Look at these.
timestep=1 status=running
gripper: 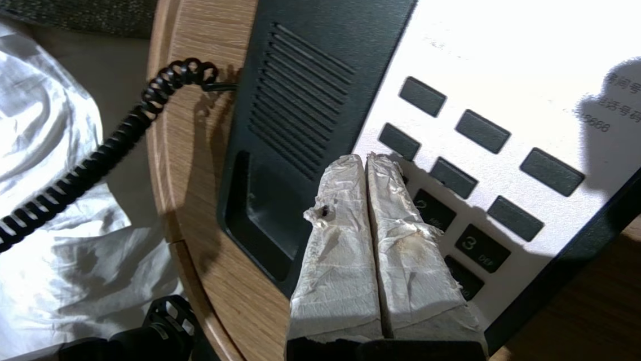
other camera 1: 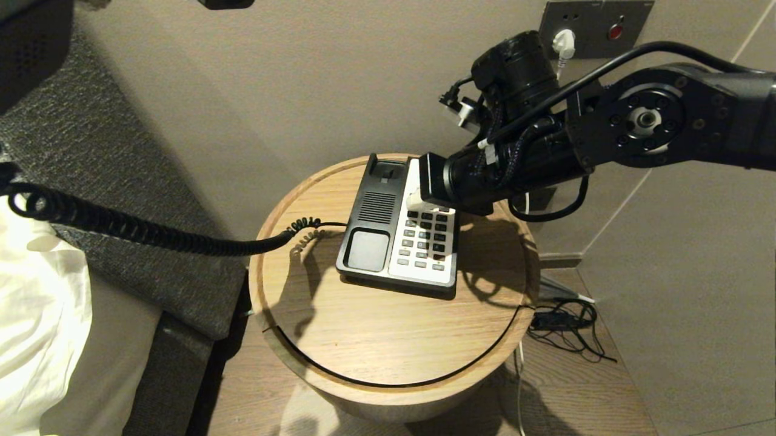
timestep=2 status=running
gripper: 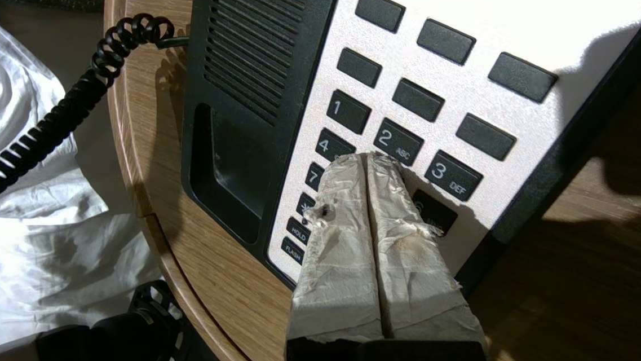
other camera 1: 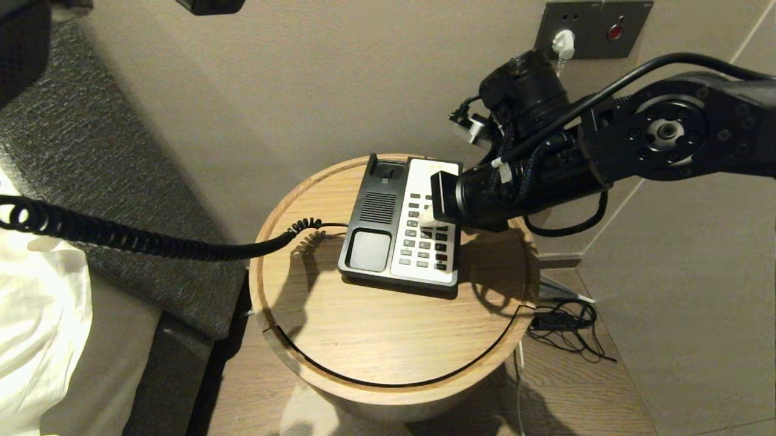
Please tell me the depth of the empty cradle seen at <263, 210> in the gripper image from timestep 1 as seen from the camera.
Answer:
Around 19.8 cm
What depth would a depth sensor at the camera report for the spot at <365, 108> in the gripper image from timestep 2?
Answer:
Around 11.6 cm
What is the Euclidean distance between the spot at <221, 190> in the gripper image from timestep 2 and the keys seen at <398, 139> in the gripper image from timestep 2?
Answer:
Around 11.6 cm
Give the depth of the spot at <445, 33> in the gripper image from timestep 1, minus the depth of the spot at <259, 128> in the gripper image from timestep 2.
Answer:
-4.5 cm
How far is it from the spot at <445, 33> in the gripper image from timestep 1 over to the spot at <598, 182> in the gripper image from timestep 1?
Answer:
Around 5.7 cm
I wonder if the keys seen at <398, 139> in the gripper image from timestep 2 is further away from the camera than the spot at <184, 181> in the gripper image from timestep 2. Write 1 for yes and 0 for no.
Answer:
0
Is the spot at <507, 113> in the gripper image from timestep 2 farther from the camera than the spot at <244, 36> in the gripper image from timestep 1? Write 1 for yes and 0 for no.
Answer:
0
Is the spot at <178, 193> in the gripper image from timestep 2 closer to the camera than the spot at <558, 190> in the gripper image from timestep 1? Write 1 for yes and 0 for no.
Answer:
0
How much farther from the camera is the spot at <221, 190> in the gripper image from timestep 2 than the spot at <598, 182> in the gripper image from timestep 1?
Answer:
10.7 cm
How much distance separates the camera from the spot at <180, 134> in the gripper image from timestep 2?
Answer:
Around 23.7 cm
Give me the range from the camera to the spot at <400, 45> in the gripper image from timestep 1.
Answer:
Around 11.4 cm
